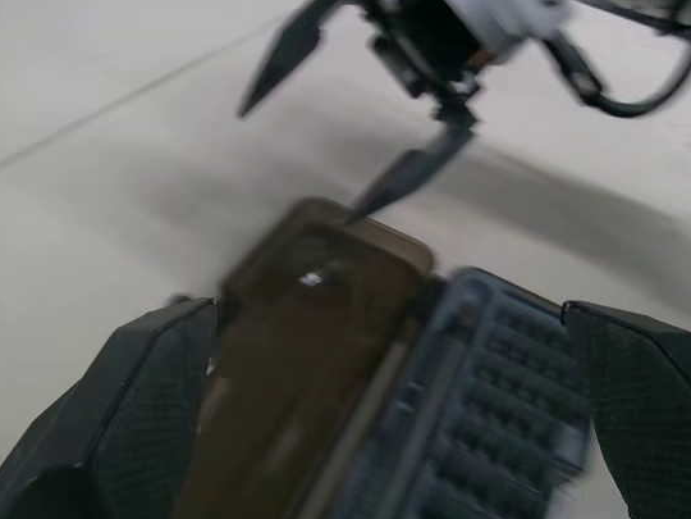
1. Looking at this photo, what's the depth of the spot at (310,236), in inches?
9.7
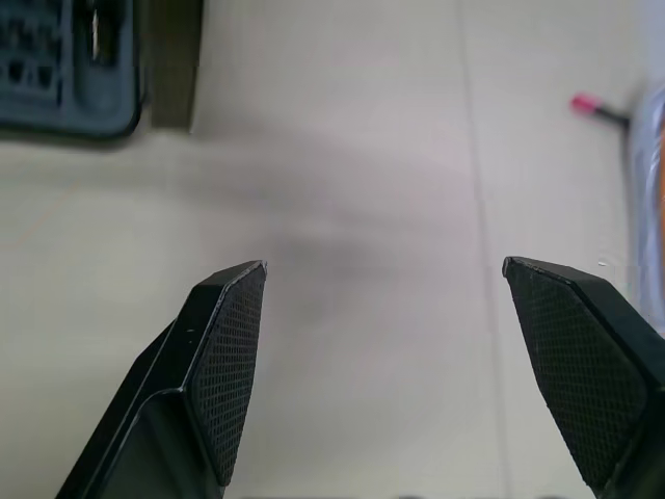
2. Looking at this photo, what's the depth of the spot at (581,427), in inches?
2.8
